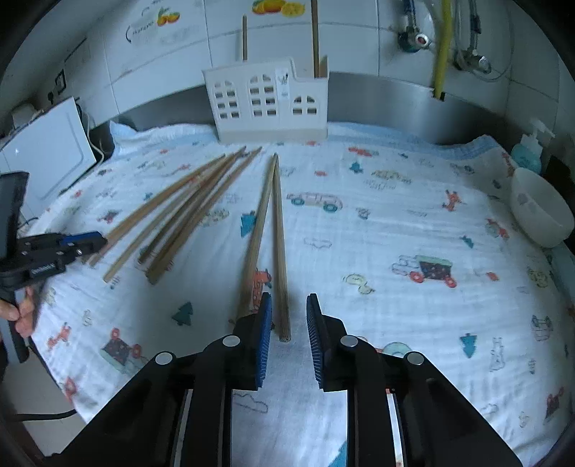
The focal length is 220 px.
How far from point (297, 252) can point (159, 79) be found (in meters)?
0.529

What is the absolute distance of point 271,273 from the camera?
0.160m

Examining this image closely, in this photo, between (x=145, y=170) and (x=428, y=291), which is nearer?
(x=428, y=291)

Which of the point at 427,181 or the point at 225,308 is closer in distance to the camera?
the point at 225,308

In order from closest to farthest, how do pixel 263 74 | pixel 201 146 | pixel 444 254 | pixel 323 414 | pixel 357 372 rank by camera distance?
pixel 357 372
pixel 323 414
pixel 444 254
pixel 263 74
pixel 201 146

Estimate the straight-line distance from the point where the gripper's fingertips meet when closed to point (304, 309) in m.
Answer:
0.016

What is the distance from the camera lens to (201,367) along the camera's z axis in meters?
0.061

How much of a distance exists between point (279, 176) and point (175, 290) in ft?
0.562

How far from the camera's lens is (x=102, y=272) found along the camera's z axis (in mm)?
170

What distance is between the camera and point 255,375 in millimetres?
64

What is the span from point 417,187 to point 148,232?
309mm

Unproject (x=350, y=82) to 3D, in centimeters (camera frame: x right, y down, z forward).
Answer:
(11.5, -29.1, 30.8)

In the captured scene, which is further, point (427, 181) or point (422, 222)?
point (427, 181)

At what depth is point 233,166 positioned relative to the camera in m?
0.279

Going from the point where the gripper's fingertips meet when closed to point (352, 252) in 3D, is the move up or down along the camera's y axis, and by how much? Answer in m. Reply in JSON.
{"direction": "up", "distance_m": 0.030}

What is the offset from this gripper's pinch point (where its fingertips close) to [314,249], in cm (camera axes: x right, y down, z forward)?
(2.0, -3.2, 4.4)

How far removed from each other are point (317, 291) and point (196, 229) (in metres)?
0.126

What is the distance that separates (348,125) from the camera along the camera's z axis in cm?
35.7

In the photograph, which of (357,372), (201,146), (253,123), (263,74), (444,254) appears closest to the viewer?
(357,372)

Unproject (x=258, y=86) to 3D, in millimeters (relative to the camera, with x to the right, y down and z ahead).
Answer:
(-41, -231, 261)

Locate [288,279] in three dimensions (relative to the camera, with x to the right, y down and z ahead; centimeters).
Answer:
(0.1, 2.5, 15.6)

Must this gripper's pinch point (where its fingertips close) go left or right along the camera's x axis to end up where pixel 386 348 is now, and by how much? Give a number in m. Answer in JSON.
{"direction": "right", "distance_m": 0.060}

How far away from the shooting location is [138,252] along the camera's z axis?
185 millimetres

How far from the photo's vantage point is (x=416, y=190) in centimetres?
22.1

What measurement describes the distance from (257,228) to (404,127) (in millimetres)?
365

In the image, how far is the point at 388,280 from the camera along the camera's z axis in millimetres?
148

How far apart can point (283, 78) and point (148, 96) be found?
1.271ft
